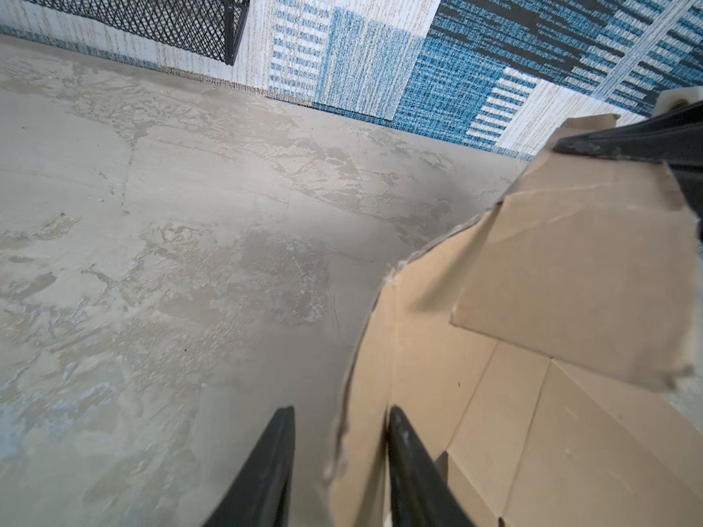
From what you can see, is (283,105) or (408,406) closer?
(408,406)

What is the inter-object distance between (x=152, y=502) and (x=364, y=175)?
310mm

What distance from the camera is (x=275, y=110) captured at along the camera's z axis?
362mm

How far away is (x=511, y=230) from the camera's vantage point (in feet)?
0.345

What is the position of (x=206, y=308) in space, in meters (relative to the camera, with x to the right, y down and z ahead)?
(-0.100, 0.029, 0.199)

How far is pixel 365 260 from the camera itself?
0.272 m

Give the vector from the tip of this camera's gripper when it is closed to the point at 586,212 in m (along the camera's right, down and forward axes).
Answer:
(0.081, -0.064, 0.004)

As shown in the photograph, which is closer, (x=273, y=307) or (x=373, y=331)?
(x=373, y=331)

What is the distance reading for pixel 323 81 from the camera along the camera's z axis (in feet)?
1.346

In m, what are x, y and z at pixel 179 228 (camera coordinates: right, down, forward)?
(-0.136, -0.026, 0.226)

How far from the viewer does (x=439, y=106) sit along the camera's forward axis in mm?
471

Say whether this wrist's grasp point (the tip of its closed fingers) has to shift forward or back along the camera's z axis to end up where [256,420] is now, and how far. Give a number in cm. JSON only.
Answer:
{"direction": "forward", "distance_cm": 7.8}

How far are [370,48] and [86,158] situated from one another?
0.348 metres

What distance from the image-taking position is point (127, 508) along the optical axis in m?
0.136

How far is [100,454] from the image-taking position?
14.3 cm

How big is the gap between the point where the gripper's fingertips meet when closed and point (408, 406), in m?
0.042

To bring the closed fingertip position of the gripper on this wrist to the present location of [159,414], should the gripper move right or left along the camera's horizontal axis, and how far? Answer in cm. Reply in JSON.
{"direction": "left", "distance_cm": 10.0}

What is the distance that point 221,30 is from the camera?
21.8cm

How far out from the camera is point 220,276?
0.215 m

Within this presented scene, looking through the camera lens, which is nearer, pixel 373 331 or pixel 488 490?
pixel 373 331

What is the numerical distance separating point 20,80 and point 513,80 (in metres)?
0.606

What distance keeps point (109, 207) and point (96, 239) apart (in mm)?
30

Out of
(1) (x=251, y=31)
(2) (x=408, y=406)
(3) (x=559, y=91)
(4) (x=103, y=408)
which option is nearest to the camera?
(2) (x=408, y=406)

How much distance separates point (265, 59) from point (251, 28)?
35mm

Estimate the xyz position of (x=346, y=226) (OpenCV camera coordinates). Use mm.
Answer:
(-7, -34, 288)

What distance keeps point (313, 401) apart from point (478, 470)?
0.381ft

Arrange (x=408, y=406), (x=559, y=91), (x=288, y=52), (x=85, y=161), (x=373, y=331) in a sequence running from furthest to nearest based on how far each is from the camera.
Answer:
(x=559, y=91) → (x=288, y=52) → (x=85, y=161) → (x=408, y=406) → (x=373, y=331)
